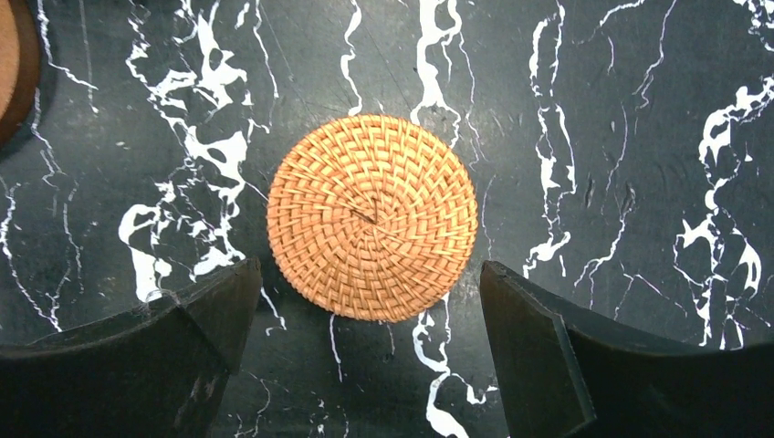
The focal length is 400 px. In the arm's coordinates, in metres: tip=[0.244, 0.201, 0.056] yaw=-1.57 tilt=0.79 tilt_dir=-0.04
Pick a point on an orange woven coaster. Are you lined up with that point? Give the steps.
Orange woven coaster: at (372, 218)
Going straight down, the gripper lands at: (366, 254)
Gap right in the picture ~ 0.003 m
Gap up in the picture ~ 0.017 m
Picture right, in the arm's axes = (cos(yaw), sin(yaw)) = (cos(-1.57), sin(-1.57)) = (0.001, -1.000)
Picture up, in the arm's axes = (-sin(yaw), cos(yaw)) = (1.000, 0.001)
Move = gap right * picture right + gap up * picture up = 0.003 * (0.001, -1.000) + 0.017 * (1.000, 0.001) = (0.017, -0.003) m
New position = tip + move = (0.244, 0.201) + (0.017, -0.003) = (0.261, 0.198) m
Distance to move = sqrt(0.017**2 + (-0.003)**2) = 0.017 m
Lined up (within 0.02 m)? 0.017 < 0.02, so yes
